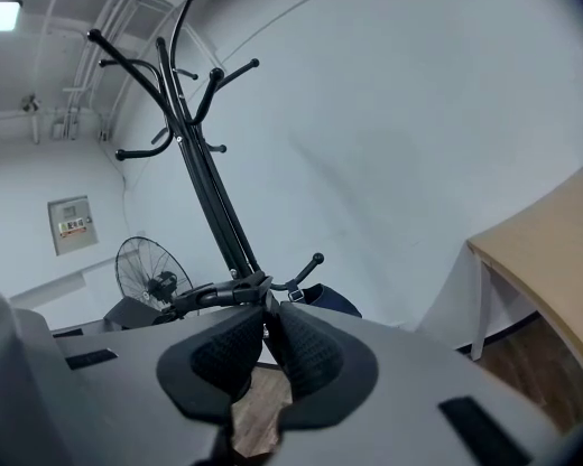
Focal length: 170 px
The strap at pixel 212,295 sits 4.2 in from the camera.
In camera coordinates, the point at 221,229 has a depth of 10.6 in.
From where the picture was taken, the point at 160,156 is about 44.7 in away.
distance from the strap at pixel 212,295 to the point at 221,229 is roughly 7.2 in
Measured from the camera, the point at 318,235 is 31.8 in away.
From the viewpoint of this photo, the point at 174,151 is 41.9 in away.
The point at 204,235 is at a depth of 44.1 in.
